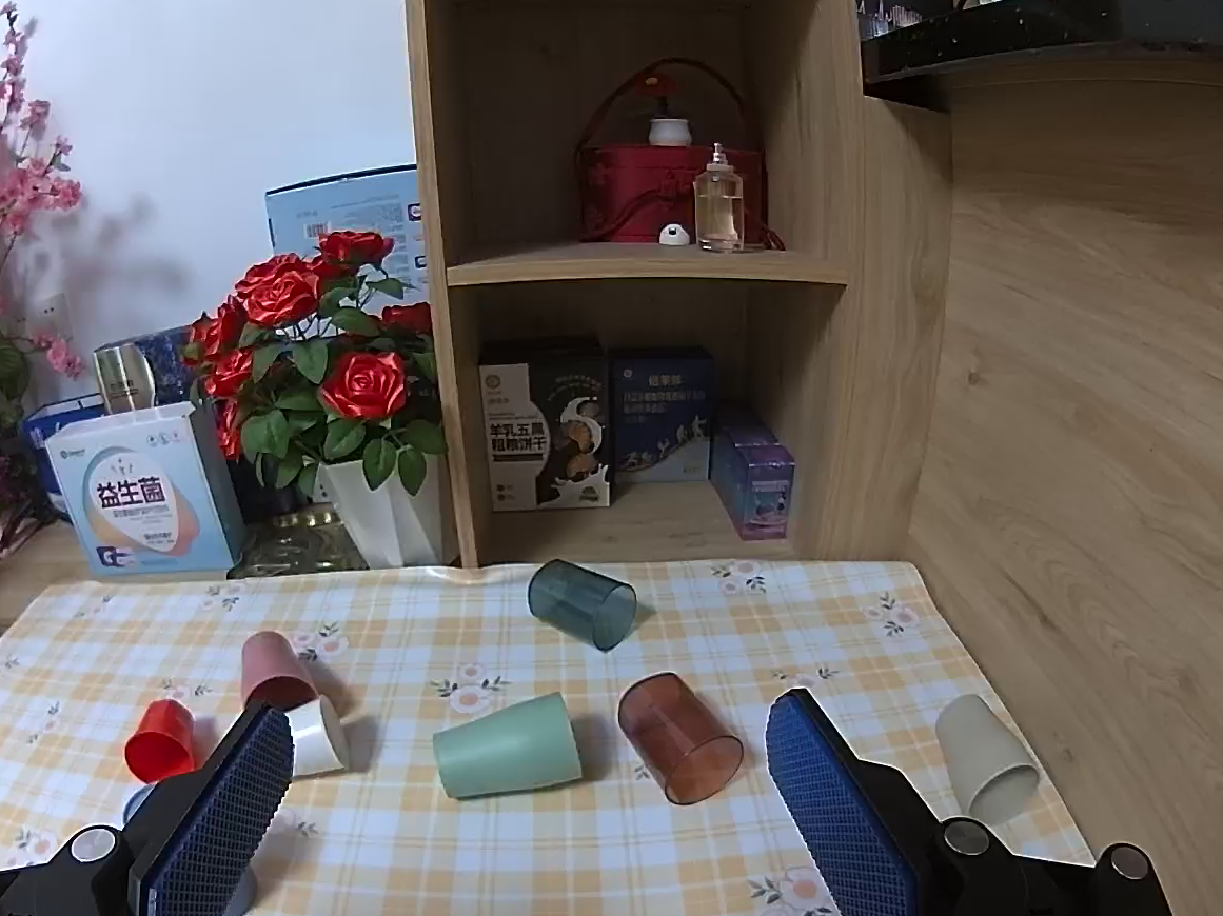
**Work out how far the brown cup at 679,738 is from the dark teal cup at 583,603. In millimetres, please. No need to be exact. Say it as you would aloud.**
Two hundred five millimetres.

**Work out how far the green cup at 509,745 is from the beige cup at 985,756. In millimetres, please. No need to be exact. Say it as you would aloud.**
Three hundred eighty millimetres.

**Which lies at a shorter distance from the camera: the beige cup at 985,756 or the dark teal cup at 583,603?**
The beige cup.

